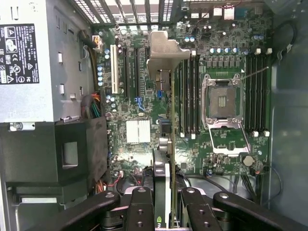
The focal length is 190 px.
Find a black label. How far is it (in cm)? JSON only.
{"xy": [29, 62], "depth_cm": 20.8}
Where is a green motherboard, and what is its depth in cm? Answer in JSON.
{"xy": [136, 103], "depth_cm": 35.5}
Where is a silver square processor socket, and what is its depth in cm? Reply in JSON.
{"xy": [224, 98], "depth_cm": 35.1}
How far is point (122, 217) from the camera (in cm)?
9.5
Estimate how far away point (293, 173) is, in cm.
29.7
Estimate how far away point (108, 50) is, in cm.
34.0
